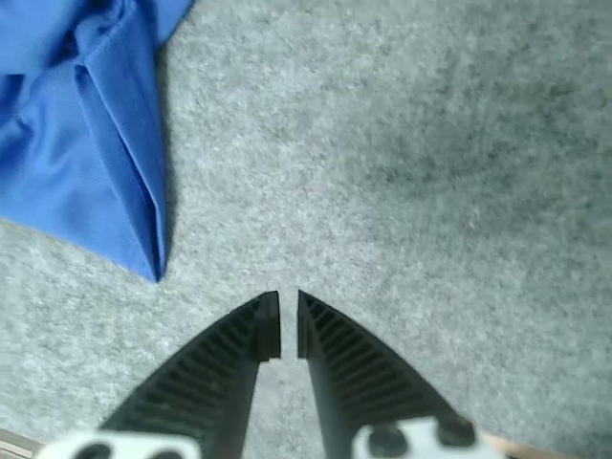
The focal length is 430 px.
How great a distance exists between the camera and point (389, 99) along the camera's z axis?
0.17 metres

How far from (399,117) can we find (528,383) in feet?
0.41

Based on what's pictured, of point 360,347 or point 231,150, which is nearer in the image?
point 360,347

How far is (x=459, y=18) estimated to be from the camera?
0.16 meters

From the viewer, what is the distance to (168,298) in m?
0.20

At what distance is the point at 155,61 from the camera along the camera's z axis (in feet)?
0.59

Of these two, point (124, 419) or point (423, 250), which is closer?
point (124, 419)

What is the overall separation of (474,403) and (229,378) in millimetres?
136

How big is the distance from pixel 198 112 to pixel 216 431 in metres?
0.14

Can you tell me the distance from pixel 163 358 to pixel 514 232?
0.17 metres

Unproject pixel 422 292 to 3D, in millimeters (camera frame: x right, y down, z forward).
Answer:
(50, 26, 184)

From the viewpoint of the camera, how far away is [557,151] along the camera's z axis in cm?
16.4

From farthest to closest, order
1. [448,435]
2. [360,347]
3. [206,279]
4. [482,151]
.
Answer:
[206,279] → [482,151] → [360,347] → [448,435]

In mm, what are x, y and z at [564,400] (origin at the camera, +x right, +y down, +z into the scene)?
(109, 71, 180)

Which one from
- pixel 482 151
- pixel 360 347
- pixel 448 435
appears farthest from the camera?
pixel 482 151

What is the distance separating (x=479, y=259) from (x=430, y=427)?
0.370ft

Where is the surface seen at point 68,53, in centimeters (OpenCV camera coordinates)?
(-9.5, -7.2, 17.5)

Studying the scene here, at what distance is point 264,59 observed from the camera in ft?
0.57

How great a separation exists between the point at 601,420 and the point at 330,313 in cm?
14.3

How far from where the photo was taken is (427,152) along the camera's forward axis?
17.1 cm

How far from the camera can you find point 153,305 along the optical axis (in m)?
0.20

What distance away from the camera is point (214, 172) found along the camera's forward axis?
0.610ft

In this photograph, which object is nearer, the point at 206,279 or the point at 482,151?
the point at 482,151
